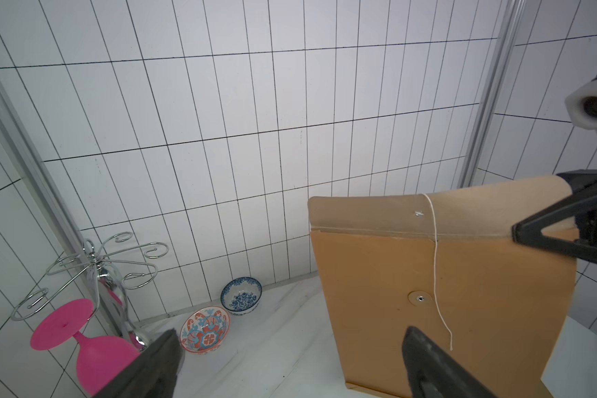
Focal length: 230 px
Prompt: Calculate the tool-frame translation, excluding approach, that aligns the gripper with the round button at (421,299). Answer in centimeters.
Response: 15.3 right, 11.2 down

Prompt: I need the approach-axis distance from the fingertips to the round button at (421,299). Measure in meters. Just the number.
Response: 0.122

